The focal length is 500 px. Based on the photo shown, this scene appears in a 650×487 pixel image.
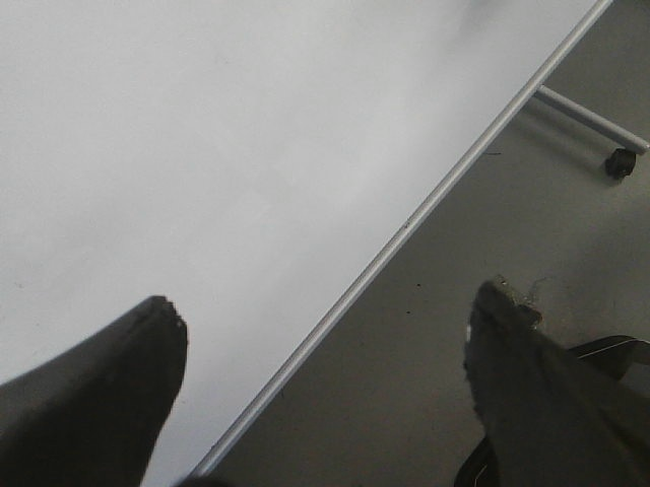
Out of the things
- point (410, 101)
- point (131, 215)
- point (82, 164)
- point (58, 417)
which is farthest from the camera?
point (410, 101)

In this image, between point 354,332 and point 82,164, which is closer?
point 82,164

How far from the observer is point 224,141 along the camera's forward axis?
0.351 meters

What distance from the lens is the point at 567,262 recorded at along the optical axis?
3.684 feet

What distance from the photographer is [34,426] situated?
2.62 inches

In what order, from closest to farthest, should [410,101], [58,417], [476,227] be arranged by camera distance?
[58,417], [410,101], [476,227]

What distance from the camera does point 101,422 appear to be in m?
0.082

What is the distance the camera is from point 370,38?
1.286ft

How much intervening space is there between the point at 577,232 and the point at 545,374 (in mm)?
1190

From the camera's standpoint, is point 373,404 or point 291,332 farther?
point 373,404

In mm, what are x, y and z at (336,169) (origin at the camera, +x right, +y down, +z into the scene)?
(9, -43, 415)

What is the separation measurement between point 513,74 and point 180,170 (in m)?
0.350

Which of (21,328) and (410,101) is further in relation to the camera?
(410,101)

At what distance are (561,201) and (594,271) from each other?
17.6 centimetres

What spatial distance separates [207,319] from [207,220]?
0.081 m

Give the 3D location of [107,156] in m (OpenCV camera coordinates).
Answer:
(-0.135, -0.040, 0.309)

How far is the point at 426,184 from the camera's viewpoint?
1.584 ft

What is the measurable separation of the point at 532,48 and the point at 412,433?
819mm

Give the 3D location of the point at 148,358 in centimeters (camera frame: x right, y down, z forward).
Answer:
(-3.4, 2.7, 9.8)

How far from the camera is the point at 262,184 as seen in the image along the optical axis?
378mm

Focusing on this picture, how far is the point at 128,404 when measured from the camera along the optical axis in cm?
9.1

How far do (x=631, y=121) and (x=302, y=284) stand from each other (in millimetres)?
1106

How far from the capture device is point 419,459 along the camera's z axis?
1023 millimetres
